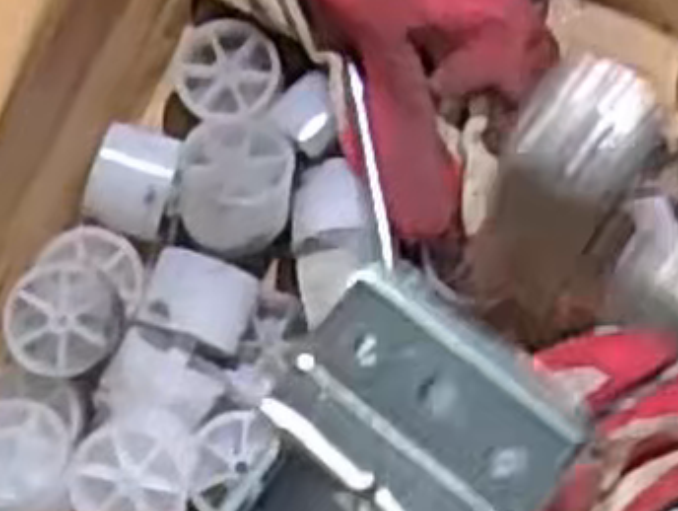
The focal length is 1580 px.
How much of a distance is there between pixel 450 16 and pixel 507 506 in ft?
0.893

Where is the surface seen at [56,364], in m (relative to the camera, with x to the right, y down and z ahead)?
(-0.085, 0.033, 0.486)

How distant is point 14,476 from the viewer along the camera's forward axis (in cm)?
46.5

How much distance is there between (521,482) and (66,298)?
27.3 cm

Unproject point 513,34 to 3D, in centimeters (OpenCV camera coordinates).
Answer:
(5.4, -6.8, 48.2)

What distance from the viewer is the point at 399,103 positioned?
1.621ft

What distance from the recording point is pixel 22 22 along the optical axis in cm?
41.8

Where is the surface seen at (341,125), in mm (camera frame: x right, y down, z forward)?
(1, -41, 503)

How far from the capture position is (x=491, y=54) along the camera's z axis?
484 mm

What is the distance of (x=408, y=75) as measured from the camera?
492 mm

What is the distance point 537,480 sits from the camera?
0.772 ft

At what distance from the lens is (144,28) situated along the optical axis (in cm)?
53.5

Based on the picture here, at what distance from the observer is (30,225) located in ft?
1.638

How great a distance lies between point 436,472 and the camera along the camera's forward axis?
0.240m
